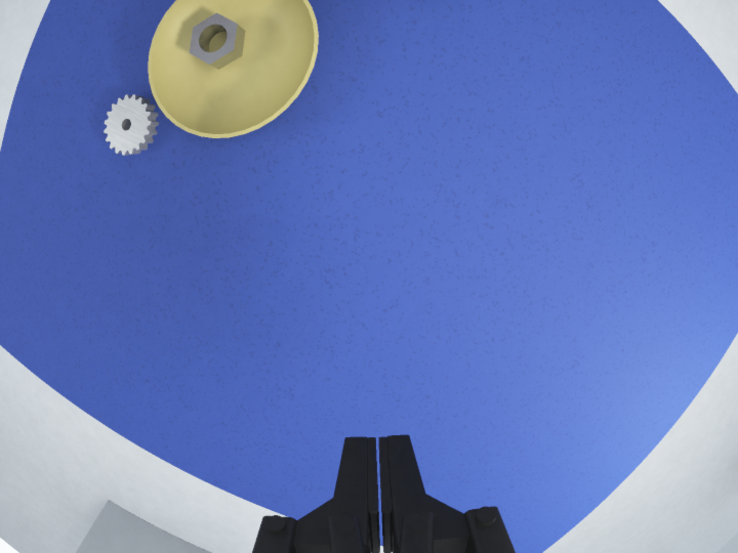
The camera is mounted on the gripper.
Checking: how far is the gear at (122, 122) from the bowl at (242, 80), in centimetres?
11.6 centimetres.
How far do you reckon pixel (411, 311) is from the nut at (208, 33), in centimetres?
29.3 centimetres.
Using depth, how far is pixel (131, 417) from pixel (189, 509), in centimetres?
132.1 centimetres.
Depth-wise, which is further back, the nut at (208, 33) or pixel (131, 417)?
Pixel (131, 417).
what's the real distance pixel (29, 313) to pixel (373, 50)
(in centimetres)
48.9 centimetres.
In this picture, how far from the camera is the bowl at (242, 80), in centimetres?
26.6 centimetres.
